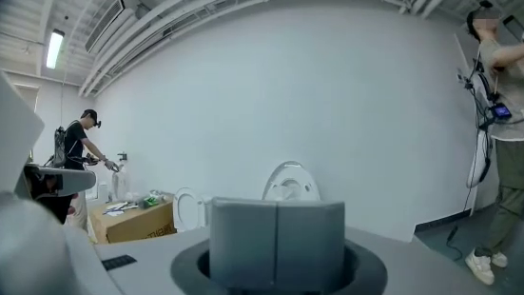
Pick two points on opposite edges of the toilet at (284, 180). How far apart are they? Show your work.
Actual span: about 32.3 cm
Endpoints: (268, 180), (314, 180)
Apparent span = 314 - 268 = 46 px
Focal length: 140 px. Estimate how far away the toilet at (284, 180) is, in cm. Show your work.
Distance from the camera = focal length * actual span / apparent span = 140 * 32.3 / 46 = 98.3 cm
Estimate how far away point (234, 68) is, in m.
1.179
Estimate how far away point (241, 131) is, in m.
1.166
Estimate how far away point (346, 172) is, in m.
1.036
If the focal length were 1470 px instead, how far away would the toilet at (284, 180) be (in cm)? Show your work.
Distance from the camera = focal length * actual span / apparent span = 1470 * 32.3 / 46 = 1032.2 cm
